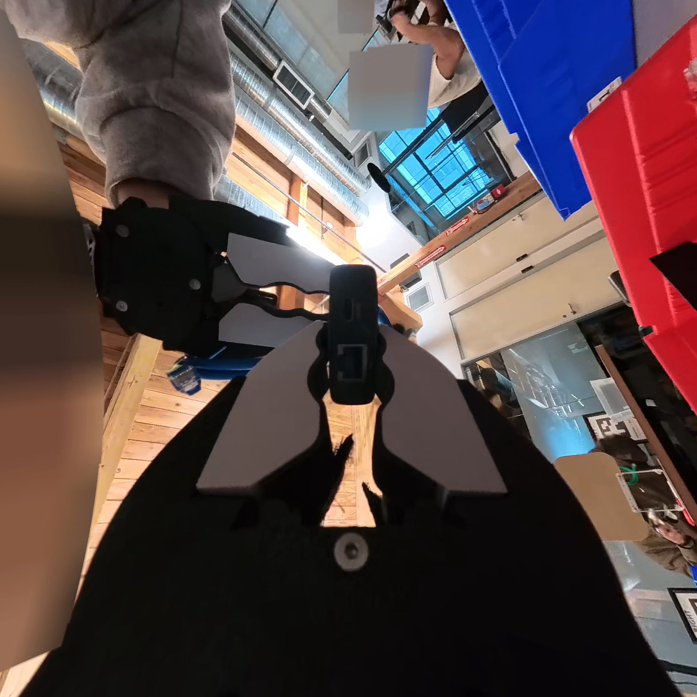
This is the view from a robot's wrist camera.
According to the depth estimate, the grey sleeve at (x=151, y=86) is 205 millimeters from the camera.
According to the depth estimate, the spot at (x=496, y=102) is 486 millimeters from the camera.
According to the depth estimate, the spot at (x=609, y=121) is 168 millimeters from the camera.
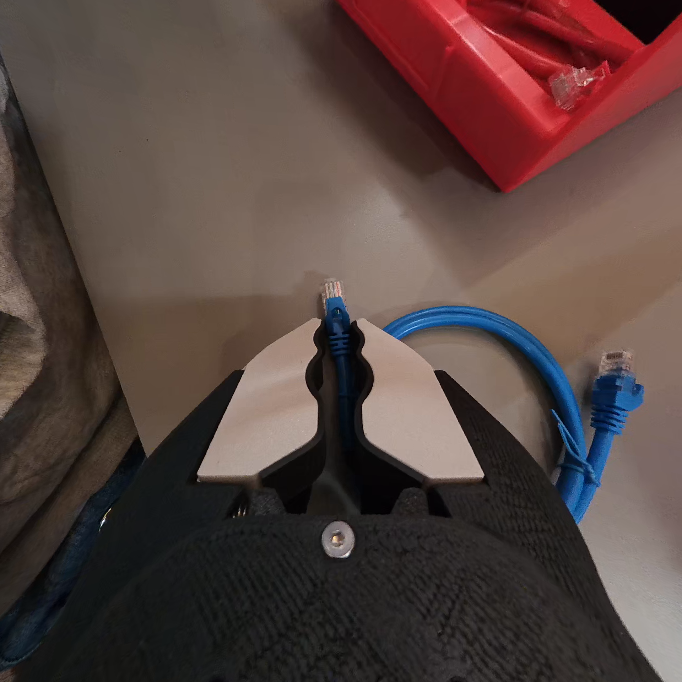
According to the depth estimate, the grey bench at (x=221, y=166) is 168 millimeters from the camera.
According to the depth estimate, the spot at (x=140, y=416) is 137 millimeters from the camera.
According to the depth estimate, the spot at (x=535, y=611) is 42 millimeters from the camera.
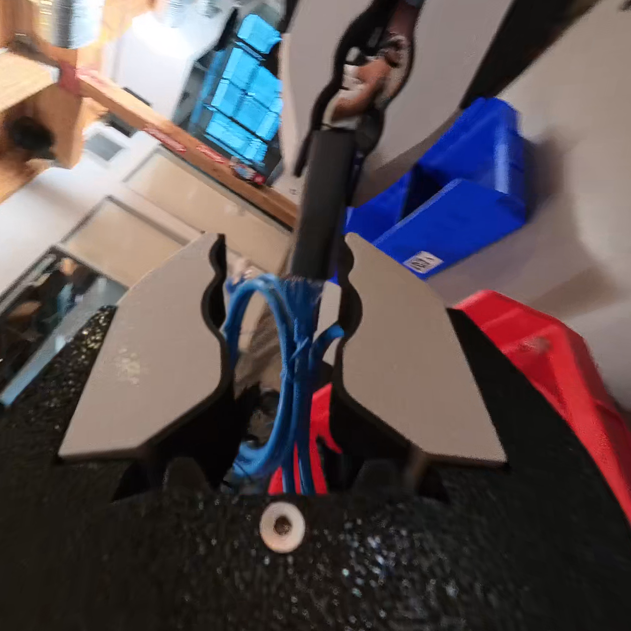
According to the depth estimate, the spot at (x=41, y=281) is 3593 millimeters from the camera.
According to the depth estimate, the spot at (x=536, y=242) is 419 millimeters from the camera.
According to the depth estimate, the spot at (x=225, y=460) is 222 millimeters from the camera.
